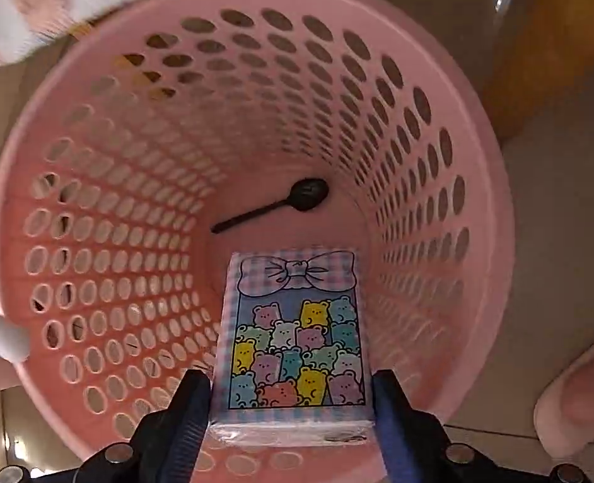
### Depth to the pink perforated basket @ [424, 61], please. No need to be exact.
Approx. 5 inches.

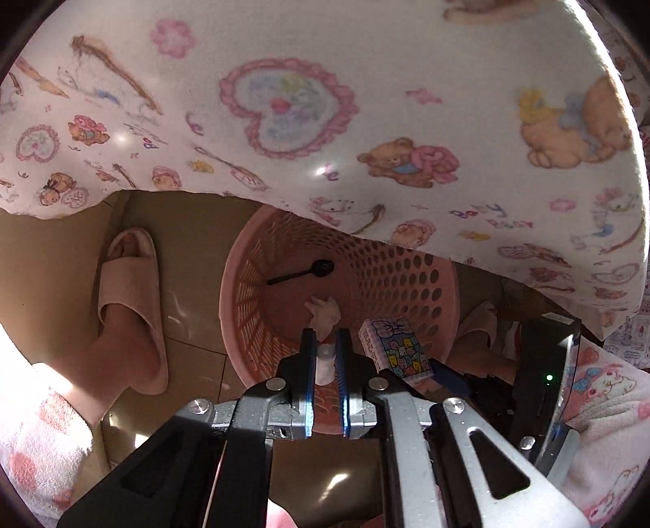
### Depth to the crumpled tissue @ [323, 312], please. No need to be exact.
Approx. 16 inches.

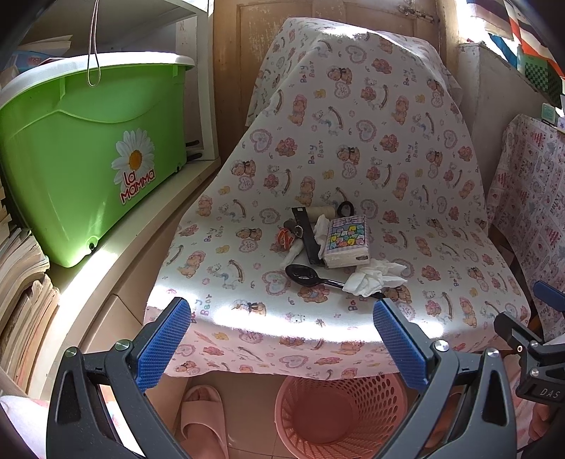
### Depth to the bear-print cloth @ [353, 148], please. No need to be exact.
Approx. 12 inches.

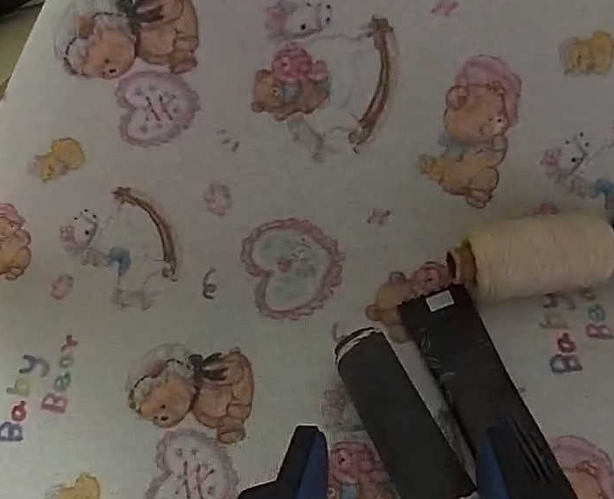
### Depth to the spot at [562, 38], please. No need to be exact.
Approx. 6 inches.

